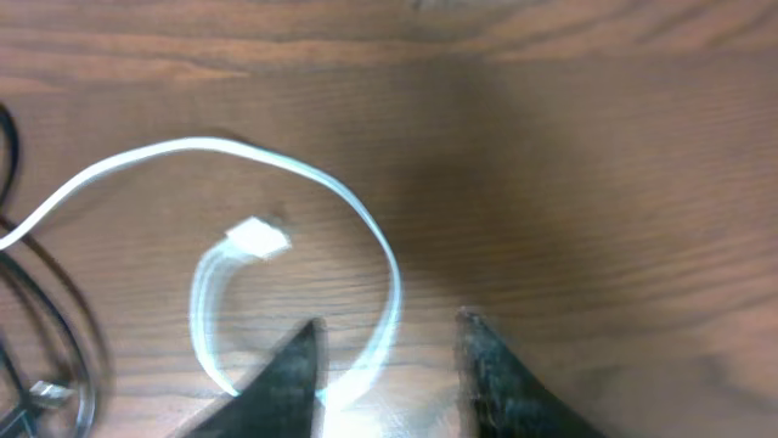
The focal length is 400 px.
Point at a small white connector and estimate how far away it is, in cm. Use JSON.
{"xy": [255, 236], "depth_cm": 21.3}
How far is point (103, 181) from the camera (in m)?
0.21
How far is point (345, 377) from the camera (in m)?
0.20
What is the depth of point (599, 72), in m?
0.24
